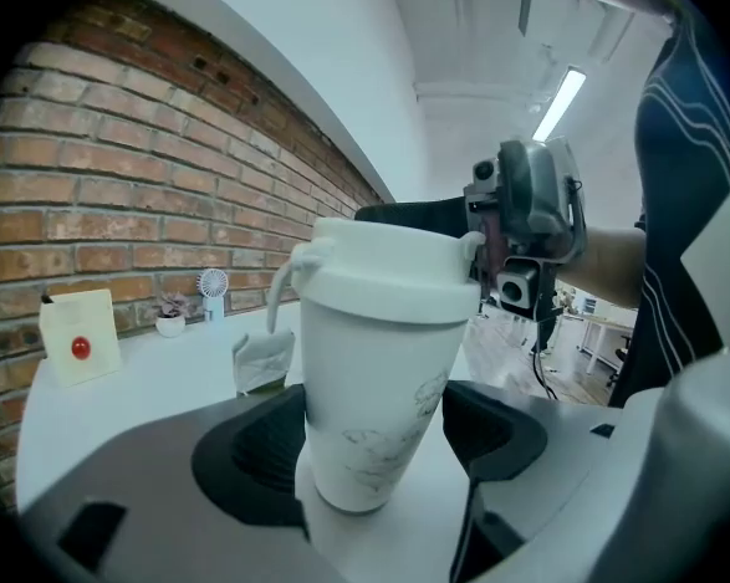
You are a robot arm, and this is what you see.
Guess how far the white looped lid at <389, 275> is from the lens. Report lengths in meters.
0.050 m
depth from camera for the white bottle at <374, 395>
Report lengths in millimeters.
57 mm
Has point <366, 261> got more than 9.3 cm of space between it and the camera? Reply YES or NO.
NO
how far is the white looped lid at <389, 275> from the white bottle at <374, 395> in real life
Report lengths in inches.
1.6 in
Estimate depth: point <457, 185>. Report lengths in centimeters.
274.1 cm
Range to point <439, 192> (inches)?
111.9 in
